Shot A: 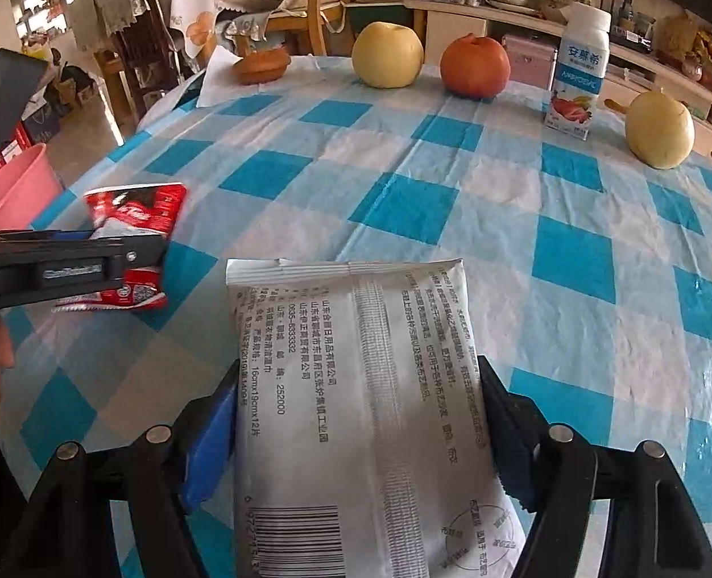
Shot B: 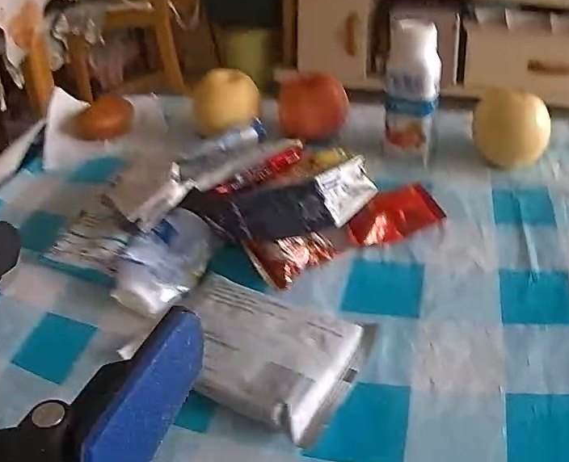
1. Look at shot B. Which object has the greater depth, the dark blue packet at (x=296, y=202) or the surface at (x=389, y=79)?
the surface at (x=389, y=79)
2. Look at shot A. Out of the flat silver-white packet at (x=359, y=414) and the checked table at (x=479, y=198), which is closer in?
the flat silver-white packet
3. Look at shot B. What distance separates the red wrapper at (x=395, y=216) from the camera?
39 cm
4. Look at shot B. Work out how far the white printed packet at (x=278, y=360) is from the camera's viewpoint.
28 cm
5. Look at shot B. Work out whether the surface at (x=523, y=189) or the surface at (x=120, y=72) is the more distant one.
the surface at (x=120, y=72)
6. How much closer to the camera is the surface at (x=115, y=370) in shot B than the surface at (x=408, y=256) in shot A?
9 cm
